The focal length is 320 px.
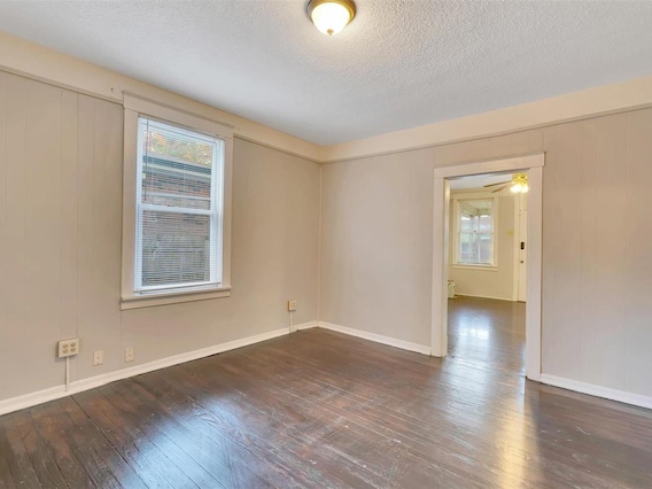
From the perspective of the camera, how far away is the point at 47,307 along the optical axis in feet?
8.43

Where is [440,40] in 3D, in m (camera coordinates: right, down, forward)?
(0.78, -1.39, 2.14)

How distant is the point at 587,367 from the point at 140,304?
4037mm

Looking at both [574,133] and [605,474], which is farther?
[574,133]

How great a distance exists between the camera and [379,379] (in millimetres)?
2977

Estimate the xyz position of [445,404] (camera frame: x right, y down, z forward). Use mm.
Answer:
(955, 1268, 2486)

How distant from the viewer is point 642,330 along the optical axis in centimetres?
245

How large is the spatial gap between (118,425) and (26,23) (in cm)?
274

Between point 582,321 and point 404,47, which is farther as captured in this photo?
point 582,321

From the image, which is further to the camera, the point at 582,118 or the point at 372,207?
the point at 372,207

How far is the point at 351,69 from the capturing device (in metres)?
2.57

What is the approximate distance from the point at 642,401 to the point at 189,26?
434 cm

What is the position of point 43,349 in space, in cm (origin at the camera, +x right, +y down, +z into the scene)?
(-215, 80, 256)

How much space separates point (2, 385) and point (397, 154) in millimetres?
4158

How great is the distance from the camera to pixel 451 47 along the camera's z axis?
7.25 ft

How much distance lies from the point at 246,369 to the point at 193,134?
8.03 ft

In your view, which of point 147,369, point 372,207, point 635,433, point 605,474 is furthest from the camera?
point 372,207

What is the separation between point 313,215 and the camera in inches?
187

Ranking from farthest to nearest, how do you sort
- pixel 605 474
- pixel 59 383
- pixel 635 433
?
pixel 59 383
pixel 635 433
pixel 605 474

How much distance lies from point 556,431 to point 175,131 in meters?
4.07

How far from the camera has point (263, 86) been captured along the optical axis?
2.93 meters

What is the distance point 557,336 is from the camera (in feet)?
9.31

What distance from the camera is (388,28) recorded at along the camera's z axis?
204cm
